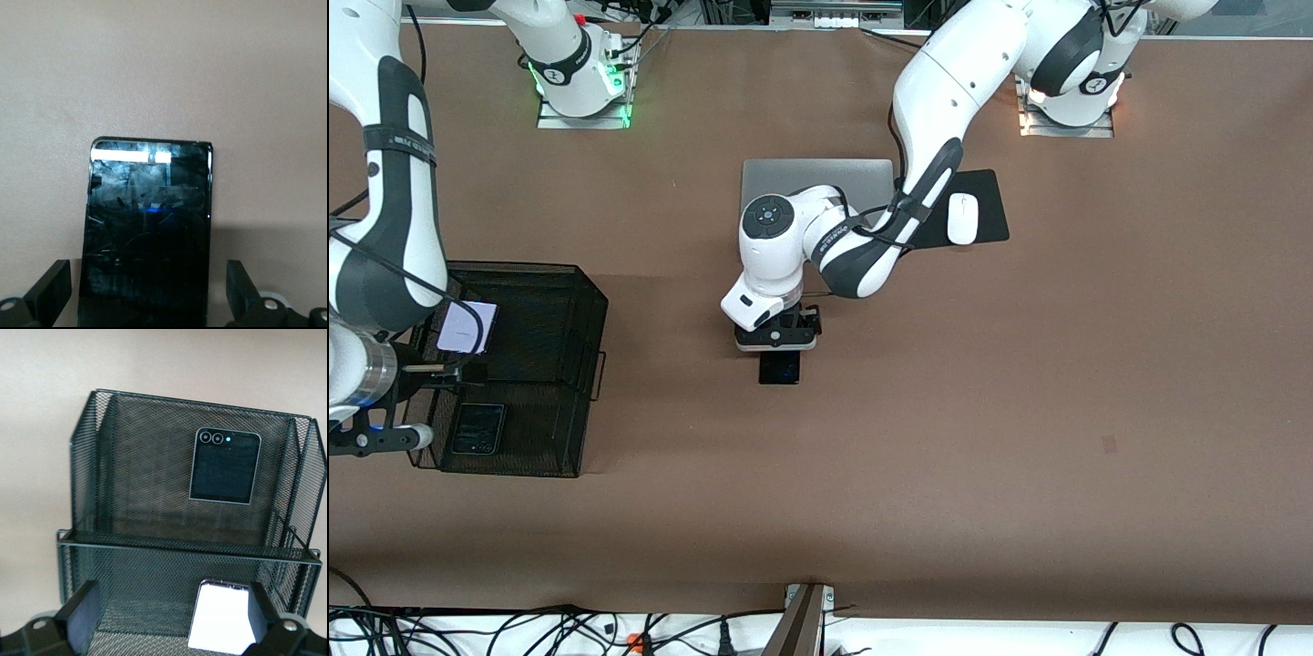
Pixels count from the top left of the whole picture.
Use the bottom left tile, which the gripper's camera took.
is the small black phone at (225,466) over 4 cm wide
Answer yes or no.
yes
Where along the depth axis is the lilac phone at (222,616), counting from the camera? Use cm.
roughly 27.6 cm
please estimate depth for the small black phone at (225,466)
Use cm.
roughly 29.1 cm
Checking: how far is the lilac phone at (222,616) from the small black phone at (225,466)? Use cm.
roughly 15.9 cm
